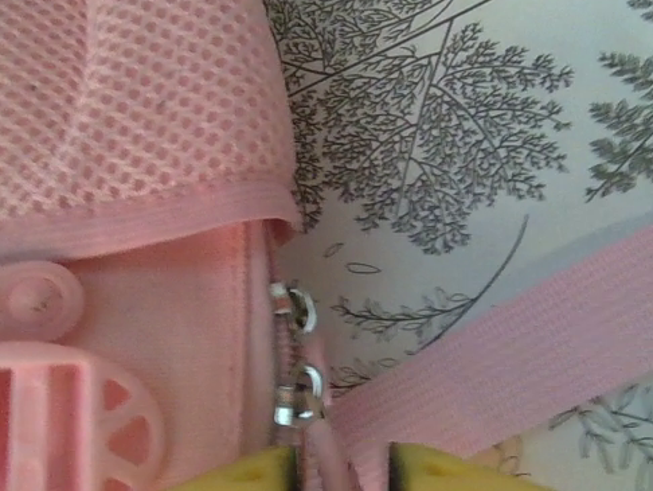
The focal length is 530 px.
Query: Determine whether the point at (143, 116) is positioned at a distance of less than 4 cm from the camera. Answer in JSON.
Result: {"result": false}
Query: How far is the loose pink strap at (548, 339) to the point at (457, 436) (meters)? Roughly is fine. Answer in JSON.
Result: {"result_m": 0.03}
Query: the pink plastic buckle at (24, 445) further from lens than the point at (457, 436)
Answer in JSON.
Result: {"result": false}
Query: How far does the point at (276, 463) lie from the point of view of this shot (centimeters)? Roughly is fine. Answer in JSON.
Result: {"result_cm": 8}
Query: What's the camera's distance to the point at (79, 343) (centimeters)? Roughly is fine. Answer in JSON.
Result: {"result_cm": 9}
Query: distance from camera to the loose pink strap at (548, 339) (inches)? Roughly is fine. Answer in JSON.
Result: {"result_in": 5}
